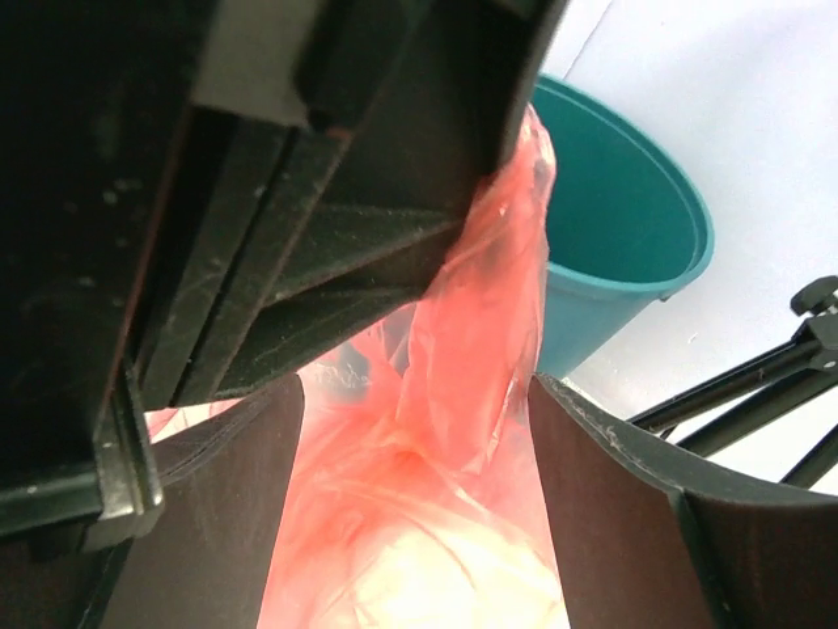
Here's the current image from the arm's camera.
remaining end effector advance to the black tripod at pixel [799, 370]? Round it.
Looks like 3 in.
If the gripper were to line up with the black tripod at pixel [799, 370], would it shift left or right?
Should be right.
